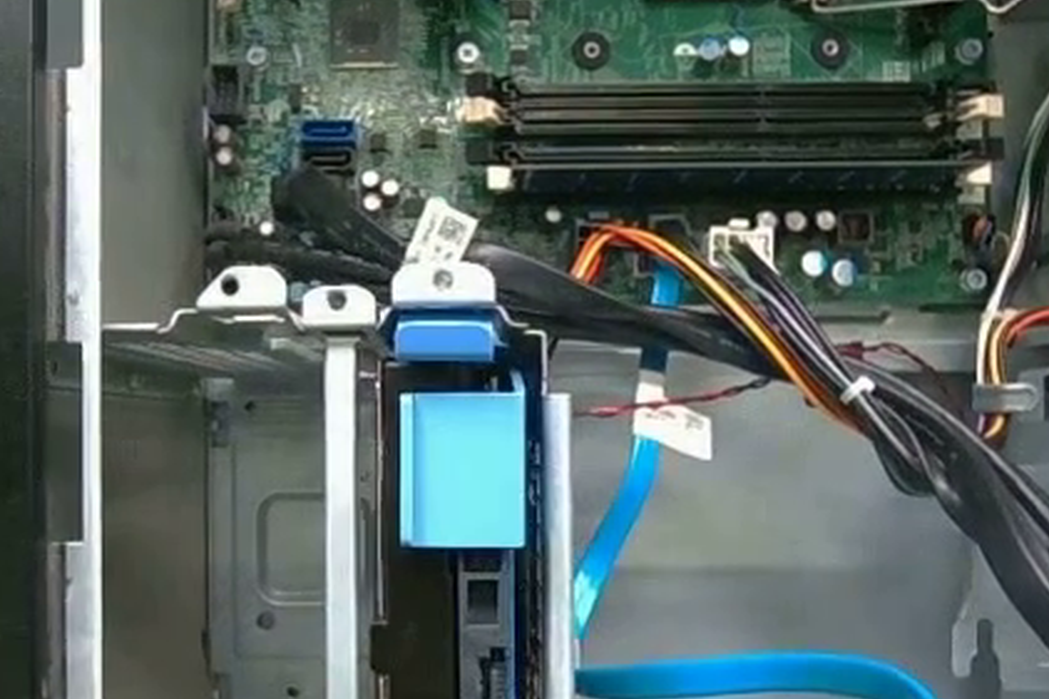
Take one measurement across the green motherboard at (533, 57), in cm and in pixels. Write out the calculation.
Physical size ≈ 24.2 cm
Opposite edges: (212, 57), (988, 57)
Size in pixels = 988 - 212 = 776 px
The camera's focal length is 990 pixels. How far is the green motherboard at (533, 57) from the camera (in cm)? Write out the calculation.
Distance from the camera = focal length · physical size / size in pixels = 990 · 24.2 / 776 = 30.9 cm
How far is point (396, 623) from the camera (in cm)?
17.1
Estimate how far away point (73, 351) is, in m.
0.157
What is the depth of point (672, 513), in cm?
32.2
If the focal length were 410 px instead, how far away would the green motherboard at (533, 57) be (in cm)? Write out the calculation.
Distance from the camera = focal length · physical size / size in pixels = 410 · 24.2 / 776 = 12.8 cm
